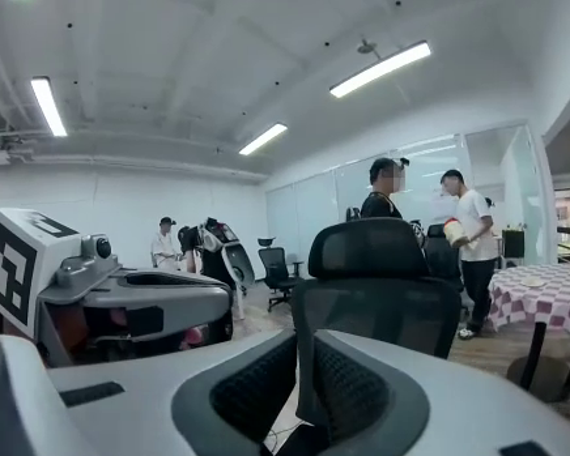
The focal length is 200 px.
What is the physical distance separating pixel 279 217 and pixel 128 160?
3.308 m

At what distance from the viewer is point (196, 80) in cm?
262.3

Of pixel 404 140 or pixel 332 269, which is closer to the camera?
pixel 332 269

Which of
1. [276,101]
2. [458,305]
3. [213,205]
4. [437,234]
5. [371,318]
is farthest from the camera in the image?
[213,205]

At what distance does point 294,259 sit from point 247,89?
3.403m

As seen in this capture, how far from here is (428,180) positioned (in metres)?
2.331

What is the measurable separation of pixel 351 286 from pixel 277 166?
449.3cm

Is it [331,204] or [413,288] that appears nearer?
[413,288]

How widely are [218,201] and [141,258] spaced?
80.23 inches

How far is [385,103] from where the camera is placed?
2680 millimetres

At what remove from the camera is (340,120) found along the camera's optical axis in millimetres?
3327

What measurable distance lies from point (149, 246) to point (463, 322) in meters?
5.138

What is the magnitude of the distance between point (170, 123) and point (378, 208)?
4251 millimetres

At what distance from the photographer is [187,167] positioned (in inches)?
150.61

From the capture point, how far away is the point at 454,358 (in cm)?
114.1

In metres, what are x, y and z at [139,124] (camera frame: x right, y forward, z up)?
(-2.976, 3.366, 2.084)

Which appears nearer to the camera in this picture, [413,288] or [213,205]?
[413,288]

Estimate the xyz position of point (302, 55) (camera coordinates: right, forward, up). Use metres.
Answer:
(0.188, 2.313, 2.443)

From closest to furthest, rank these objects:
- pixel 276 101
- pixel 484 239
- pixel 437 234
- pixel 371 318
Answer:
pixel 371 318 → pixel 484 239 → pixel 437 234 → pixel 276 101

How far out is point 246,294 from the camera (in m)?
4.263

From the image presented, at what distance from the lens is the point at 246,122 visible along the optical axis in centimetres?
378.0

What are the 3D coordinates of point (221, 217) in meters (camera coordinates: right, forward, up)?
(-1.468, 4.550, 0.246)

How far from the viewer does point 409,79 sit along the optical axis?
2.246 m
